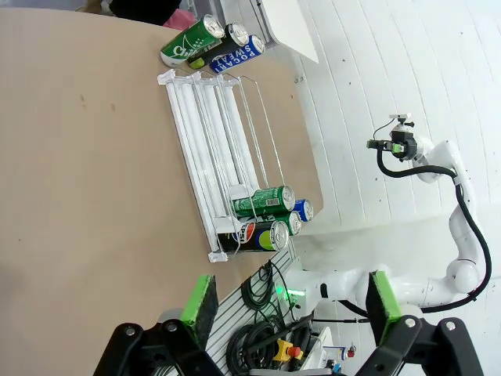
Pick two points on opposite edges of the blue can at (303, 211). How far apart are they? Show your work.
Real span ≈ 4.8 cm
Opposite edges: (303, 199), (303, 221)
Span in pixels = 221 - 199 = 22 px
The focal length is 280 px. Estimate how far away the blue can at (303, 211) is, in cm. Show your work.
Depth = focal length · real span / span in pixels = 280 · 4.8 / 22 = 61.1 cm
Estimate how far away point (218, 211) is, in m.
0.575
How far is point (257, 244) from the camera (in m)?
0.496
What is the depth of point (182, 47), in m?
0.469
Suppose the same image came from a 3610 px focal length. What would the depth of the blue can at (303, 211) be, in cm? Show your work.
Depth = focal length · real span / span in pixels = 3610 · 4.8 / 22 = 787.6 cm
